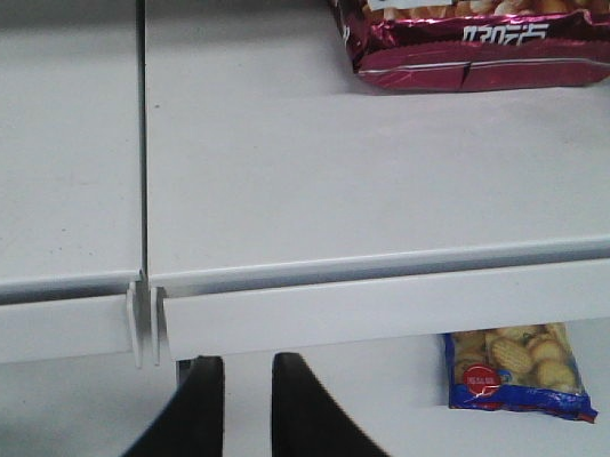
Q1. Estimate how far from the lens the blue snack bag is. [mm] Roughly is fine. Just the number.
A1. 481

Q2. Is the tool tip left of the blue snack bag? Reply YES or NO.
A2. YES

